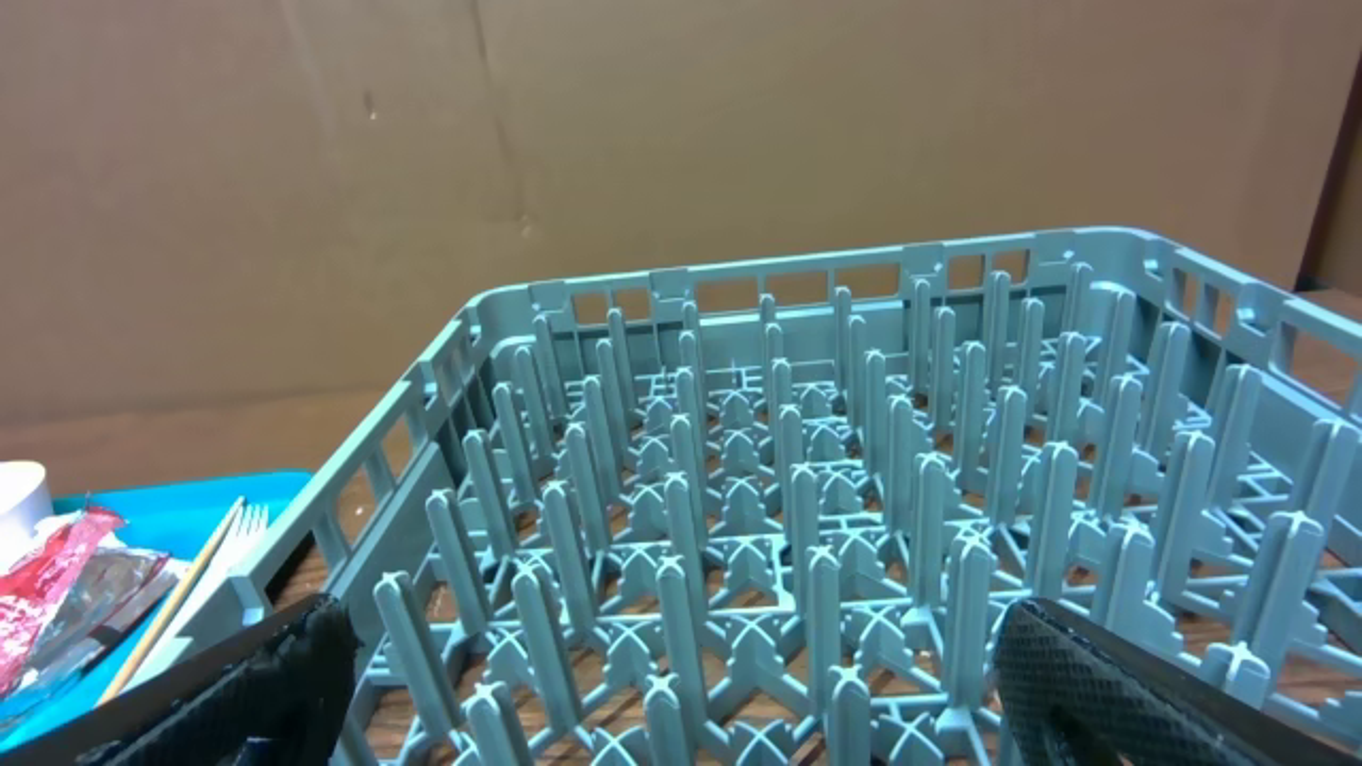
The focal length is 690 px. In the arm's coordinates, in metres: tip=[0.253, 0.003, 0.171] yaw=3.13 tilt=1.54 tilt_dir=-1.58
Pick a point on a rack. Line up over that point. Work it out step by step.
Rack: at (852, 490)
Where the gripper would land: below the image
Error right in the image ≈ 0.081 m
Error up in the image ≈ 0.257 m
Image right, in the arm's axes = (cos(yaw), sin(yaw)) = (cos(3.13), sin(3.13)) = (-1.000, 0.012)
Image up, in the arm's axes = (-sin(yaw), cos(yaw)) = (-0.012, -1.000)
Move = error right · image right + error up · image up = 0.081 · (-1.000, 0.012) + 0.257 · (-0.012, -1.000) = (-0.084, -0.256) m
New position = tip + move = (0.253, 0.003) + (-0.084, -0.256) = (0.169, -0.253) m
Distance to move = √((-0.084)² + (-0.256)²) = 0.269 m
Lined up to begin with (within 0.02 m)? 0.269 ≥ 0.02, so no
